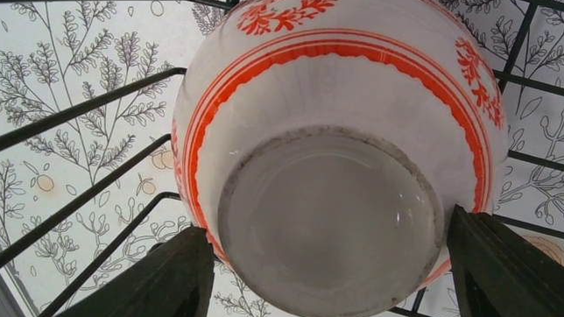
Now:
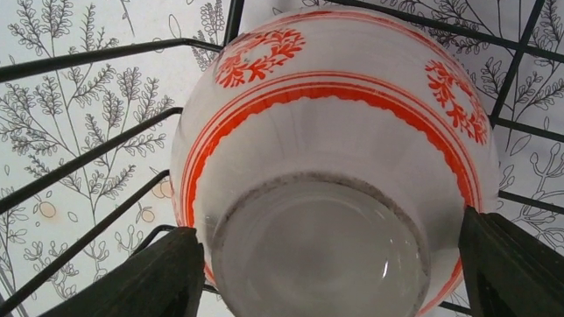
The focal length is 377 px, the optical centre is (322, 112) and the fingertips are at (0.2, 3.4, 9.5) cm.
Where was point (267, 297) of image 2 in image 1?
[270, 251]
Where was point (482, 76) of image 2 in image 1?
[492, 36]
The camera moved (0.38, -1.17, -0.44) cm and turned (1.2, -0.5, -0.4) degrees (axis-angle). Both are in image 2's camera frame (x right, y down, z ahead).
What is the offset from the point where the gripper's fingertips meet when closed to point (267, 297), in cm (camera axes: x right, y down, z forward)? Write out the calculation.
Match in image 1: (270, 251)
Lens distortion: small
With the camera's turn undone = (270, 251) rotated by (-1.2, 0.5, 0.4) degrees = (272, 260)
Disparity in y = 260 - 297 = -37 px
Pixels from centre = 260 - 112 = 148 px
Depth = (focal length * move down - pixels from centre * move ahead) / disparity = (377 * (-1.17) - 148 * (-0.44)) / (-37) = (-441.09 - (-65.12)) / (-37) = -375.97 / (-37) = 10.2 cm
Right of the camera = (x - centre x) * depth / focal length = (267 - 322) * 10.2 / 377 = -1.5 cm
Down from the camera = (y - centre y) * depth / focal length = (297 - 112) * 10.2 / 377 = 5.0 cm
Offset = (right, down, depth) - fingertips = (-1.5, 5.0, 10.2) - (0.2, 3.4, 9.5) = (-1.7, 1.6, 0.7) cm
Would the fingertips close on that exact spot? maybe
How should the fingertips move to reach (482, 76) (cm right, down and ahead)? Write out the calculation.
Match in image 1: (492, 36)
Lens distortion: small
With the camera's turn undone = (492, 36) rotated by (-1.2, 0.5, 0.4) degrees = (496, 45)
Disparity in y = 45 - 76 = -31 px
Pixels from centre = 45 - 112 = -67 px
Depth = (focal length * move down - pixels from centre * move ahead) / disparity = (377 * (-1.17) - (-67) * (-0.44)) / (-31) = (-441.09 - 29.48) / (-31) = -470.57 / (-31) = 15.2 cm
Right of the camera = (x - centre x) * depth / focal length = (482 - 322) * 15.2 / 377 = 6.5 cm
Down from the camera = (y - centre y) * depth / focal length = (76 - 112) * 15.2 / 377 = -1.5 cm
Offset = (right, down, depth) - fingertips = (6.5, -1.5, 15.2) - (0.2, 3.4, 9.5) = (6.3, -4.9, 5.7) cm
Would the fingertips close on that exact spot? no
